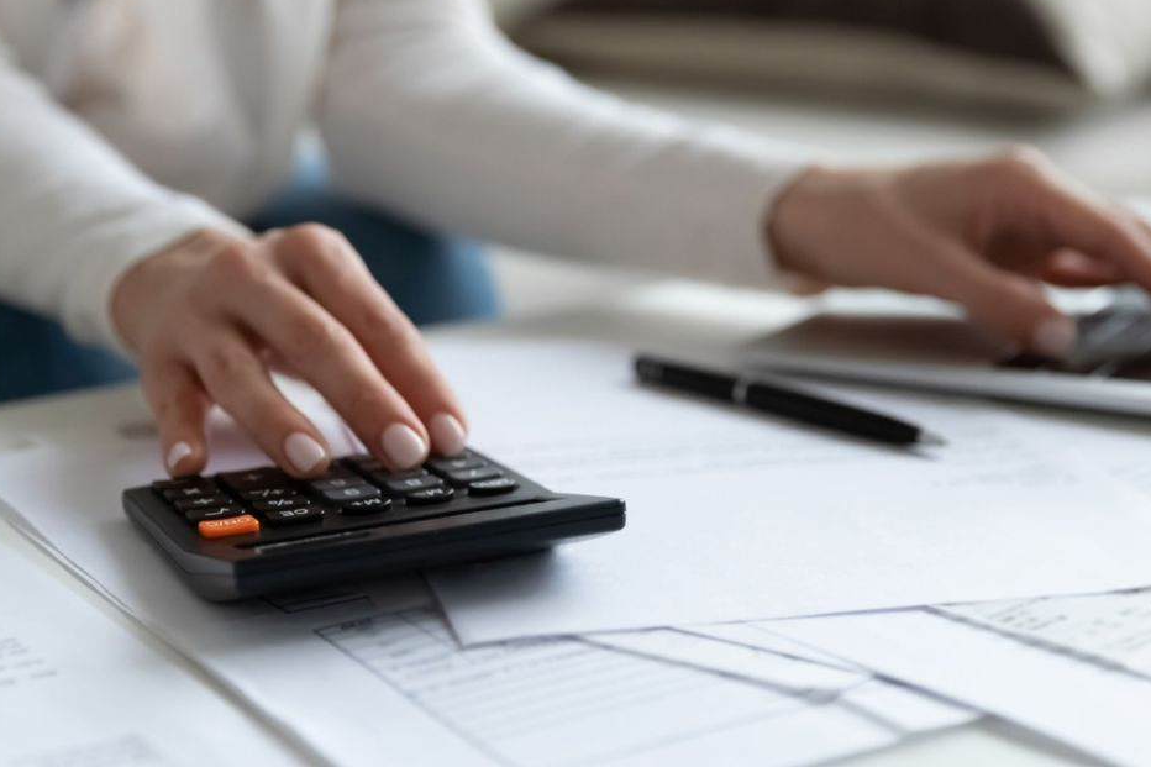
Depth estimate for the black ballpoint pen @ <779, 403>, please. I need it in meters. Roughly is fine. 0.87m
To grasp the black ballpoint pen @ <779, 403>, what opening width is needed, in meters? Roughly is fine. 0.01m
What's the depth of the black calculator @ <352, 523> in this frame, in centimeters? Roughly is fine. 71cm
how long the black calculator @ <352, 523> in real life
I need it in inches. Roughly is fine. 5in
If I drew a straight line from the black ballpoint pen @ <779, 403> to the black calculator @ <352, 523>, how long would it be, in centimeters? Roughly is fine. 21cm
